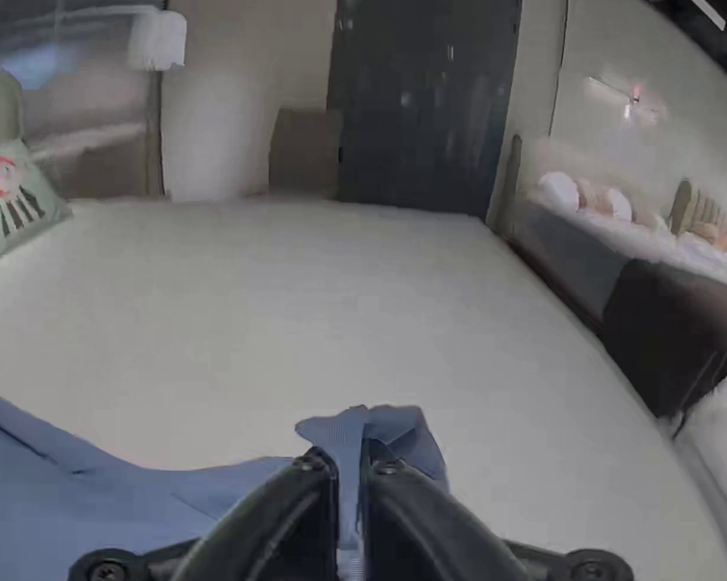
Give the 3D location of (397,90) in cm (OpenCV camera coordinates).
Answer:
(26.6, -153.1, 226.5)

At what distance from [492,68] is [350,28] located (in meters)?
1.150

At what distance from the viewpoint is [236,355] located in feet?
1.362

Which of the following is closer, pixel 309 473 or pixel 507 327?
pixel 309 473

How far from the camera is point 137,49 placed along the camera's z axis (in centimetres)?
131.2

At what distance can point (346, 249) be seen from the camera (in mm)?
774

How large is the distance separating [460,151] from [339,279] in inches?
92.67

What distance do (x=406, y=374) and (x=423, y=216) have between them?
0.799 metres

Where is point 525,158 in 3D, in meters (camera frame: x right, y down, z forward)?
(1.296, -1.062, 2.343)

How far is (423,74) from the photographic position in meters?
2.206

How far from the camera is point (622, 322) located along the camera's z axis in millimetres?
1272

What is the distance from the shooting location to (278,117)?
1613mm

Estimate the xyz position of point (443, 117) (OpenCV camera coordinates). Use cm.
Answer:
(63.7, -137.3, 238.5)

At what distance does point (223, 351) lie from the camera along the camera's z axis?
0.416 m

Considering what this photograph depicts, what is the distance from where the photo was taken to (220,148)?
7.589 feet

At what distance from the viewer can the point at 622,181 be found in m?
2.383

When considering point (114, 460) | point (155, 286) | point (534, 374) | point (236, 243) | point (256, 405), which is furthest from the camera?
point (236, 243)

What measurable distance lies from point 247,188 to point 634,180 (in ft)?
11.538

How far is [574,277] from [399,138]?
1.642 meters

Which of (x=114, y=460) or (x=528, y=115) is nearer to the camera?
(x=114, y=460)

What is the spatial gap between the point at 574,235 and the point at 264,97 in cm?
234.9

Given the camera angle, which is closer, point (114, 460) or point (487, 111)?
point (114, 460)

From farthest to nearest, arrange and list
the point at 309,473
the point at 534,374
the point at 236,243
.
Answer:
the point at 236,243, the point at 534,374, the point at 309,473
